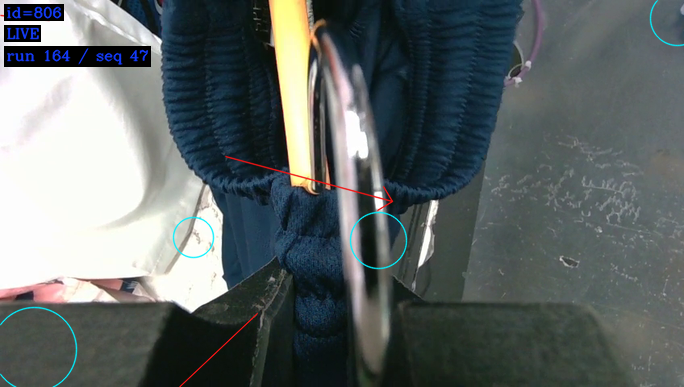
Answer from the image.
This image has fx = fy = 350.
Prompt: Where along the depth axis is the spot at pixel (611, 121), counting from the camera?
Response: about 19.9 in

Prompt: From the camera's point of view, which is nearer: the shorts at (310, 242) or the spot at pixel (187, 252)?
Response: the shorts at (310, 242)

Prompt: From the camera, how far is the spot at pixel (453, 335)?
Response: about 1.3 in

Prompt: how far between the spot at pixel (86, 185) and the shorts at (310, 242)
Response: about 11.7 in

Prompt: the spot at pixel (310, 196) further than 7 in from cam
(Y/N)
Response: N

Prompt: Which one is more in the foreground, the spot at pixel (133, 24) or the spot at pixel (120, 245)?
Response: the spot at pixel (133, 24)

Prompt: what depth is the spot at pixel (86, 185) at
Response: about 12.0 in

